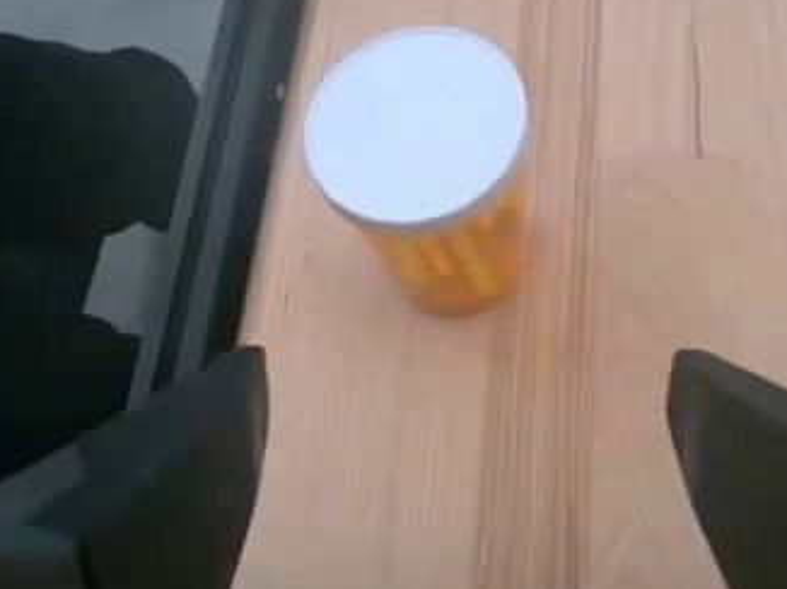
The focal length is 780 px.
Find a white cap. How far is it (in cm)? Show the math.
Position in the image: (418, 107)
Edge pixels: (305, 129), (525, 129)
Size in pixels = 525 - 305 = 220 px
Physical size ≈ 4.6 cm
Depth = focal length × physical size / size in pixels = 780 × 4.6 / 220 = 16.3 cm
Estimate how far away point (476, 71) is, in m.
0.164
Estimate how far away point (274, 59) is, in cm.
26.1
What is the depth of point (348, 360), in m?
0.212
